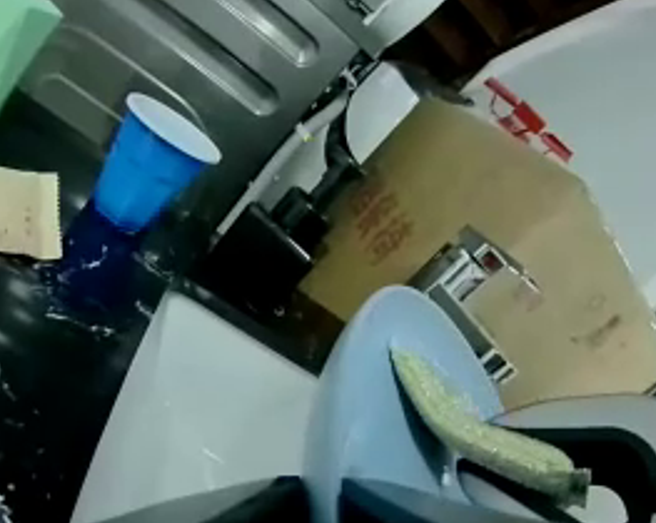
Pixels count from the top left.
Looking at this photo, what's the depth of pixel (465, 56)?
a) 3.14 metres
b) 1.91 metres
c) 1.17 metres
d) 5.16 metres
-> b
How far apart are pixel (382, 379) and pixel (614, 212) in real space, point to point?
a) 0.35 metres
b) 0.75 metres
c) 1.10 metres
d) 0.51 metres
-> c
What's the depth to pixel (51, 357)?
a) 0.23 metres
b) 0.13 metres
c) 0.04 metres
d) 0.07 metres
-> b
Depth estimate for pixel (382, 379), please.
a) 0.08 metres
b) 0.29 metres
c) 0.15 metres
-> c
Could you estimate how far pixel (614, 212) is from the camera?
a) 0.92 metres
b) 0.53 metres
-> a
Can you tell me whether pixel (435, 200) or pixel (155, 359) is closer to the camera?
a) pixel (435, 200)
b) pixel (155, 359)
-> b
How far are pixel (435, 200) and pixel (465, 56) from each other?
a) 1.83 metres
b) 3.32 metres
-> a
